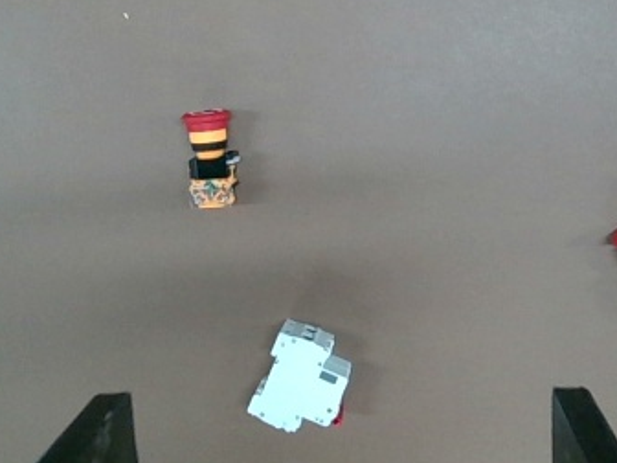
- Tell me the sideways offset of the breaker located at column 298, row 377 relative to the end effector. (in cm)
= left by 6
- How far should I advance the hand so its fingertips are level with the breaker located at column 298, row 377? (in cm) Leave out the unit.
= 39
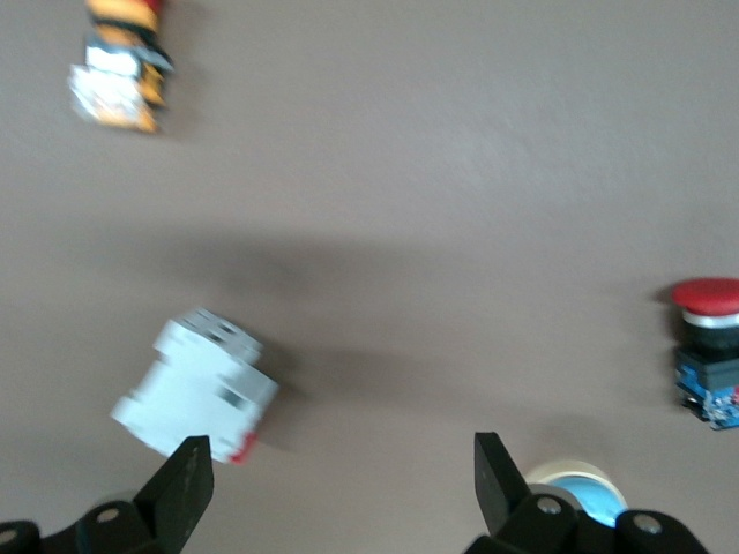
- Tell me the sideways offset of the white breaker located at column 196, row 388 relative to the end effector. (in cm)
= left by 9
- How far should I advance the hand so its fingertips are level with the white breaker located at column 196, row 388? (in cm) Leave out the unit.
= 9
